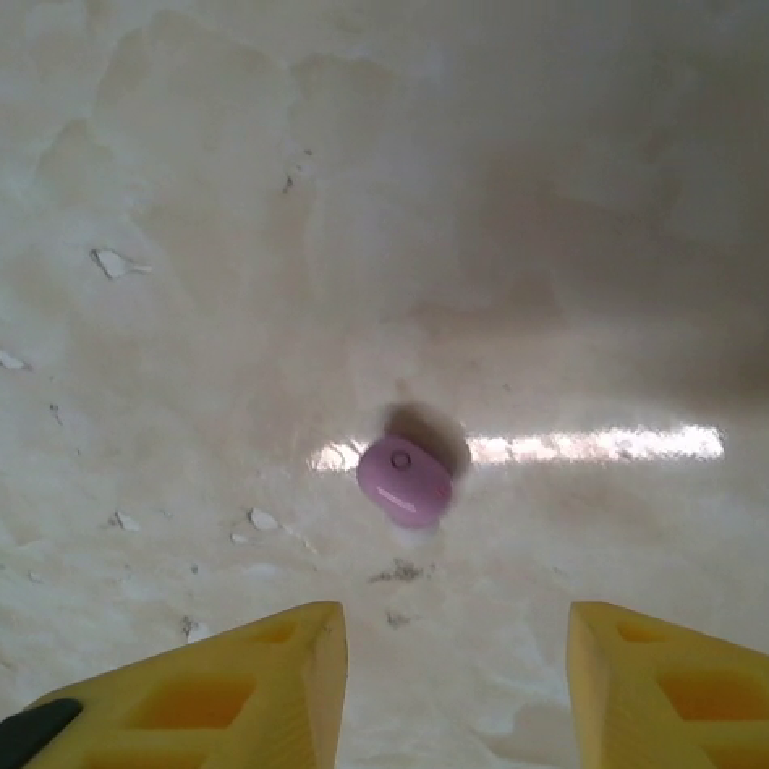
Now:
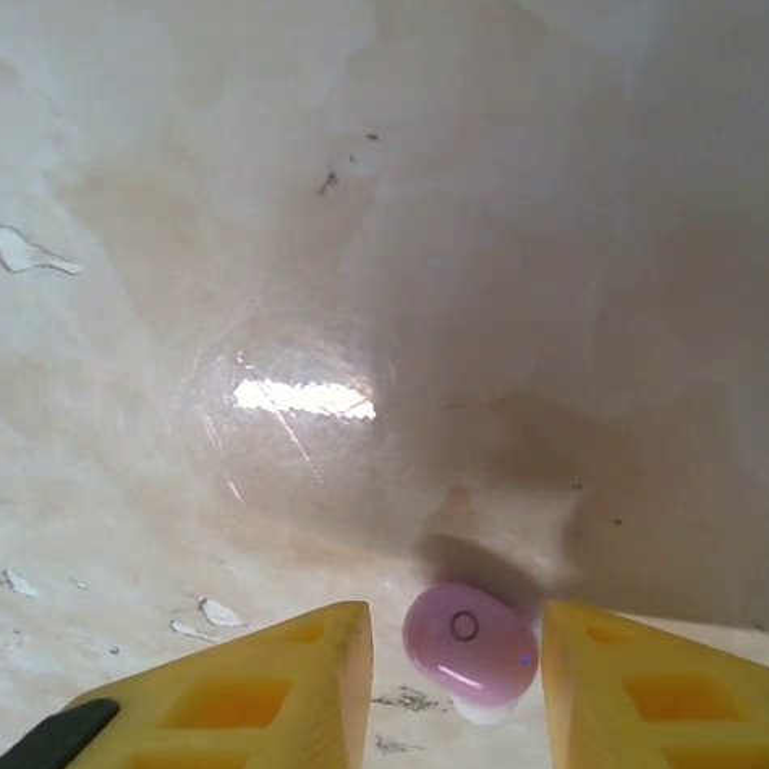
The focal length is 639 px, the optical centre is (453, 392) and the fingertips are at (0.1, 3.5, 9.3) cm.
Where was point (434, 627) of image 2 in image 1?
[378, 460]
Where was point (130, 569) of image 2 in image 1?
[199, 493]
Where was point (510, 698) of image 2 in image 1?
[435, 515]
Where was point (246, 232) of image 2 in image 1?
[246, 225]
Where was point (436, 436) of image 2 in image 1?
[378, 344]
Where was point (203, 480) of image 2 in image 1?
[240, 408]
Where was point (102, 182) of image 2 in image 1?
[160, 209]
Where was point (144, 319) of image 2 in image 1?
[192, 296]
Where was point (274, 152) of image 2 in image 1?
[255, 172]
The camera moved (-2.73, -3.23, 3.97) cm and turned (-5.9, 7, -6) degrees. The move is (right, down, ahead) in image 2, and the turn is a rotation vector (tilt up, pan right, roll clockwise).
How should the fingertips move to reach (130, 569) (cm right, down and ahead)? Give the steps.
In image 1: (199, 493)
Lens distortion: small
With the camera's turn undone = (199, 493) rotated by (5.9, -7, 6) degrees = (100, 398)
Shift in y = 398 − 569 = -171 px
Pixels from centre = 398 − 392 = 6 px
Depth = (focal length × move down − pixels from centre × move ahead) / shift = (639 × (-3.23) − 6 × 3.97) / (-171) = (-2063.97 − 23.82) / (-171) = -2087.79 / (-171) = 12.2 cm
Right of the camera = (x − centre x) × depth / focal length = (130 − 453) × 12.2 / 639 = -6.2 cm
Down from the camera = (y − centre y) × depth / focal length = (569 − 392) × 12.2 / 639 = 3.4 cm
From the fingertips = (right, down, depth) − fingertips = (-6.2, 3.4, 12.2) − (0.1, 3.5, 9.3) = (-6.3, -0.1, 2.9) cm
Is that point where the fingertips would close? no
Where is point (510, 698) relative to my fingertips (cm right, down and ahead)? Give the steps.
In image 1: (435, 515)
Lens distortion: small
With the camera's turn undone = (435, 515) rotated by (5.9, -7, 6) degrees = (348, 442)
Shift in y = 442 − 698 = -256 px
Pixels from centre = 442 − 392 = 50 px
Depth = (focal length × move down − pixels from centre × move ahead) / shift = (639 × (-3.23) − 50 × 3.97) / (-256) = (-2063.97 − 198.5) / (-256) = -2262.47 / (-256) = 8.8 cm
Right of the camera = (x − centre x) × depth / focal length = (510 − 453) × 8.8 / 639 = 0.8 cm
Down from the camera = (y − centre y) × depth / focal length = (698 − 392) × 8.8 / 639 = 4.2 cm
From the fingertips = (right, down, depth) − fingertips = (0.8, 4.2, 8.8) − (0.1, 3.5, 9.3) = (0.7, 0.7, -0.5) cm
Is that point where the fingertips would close? yes
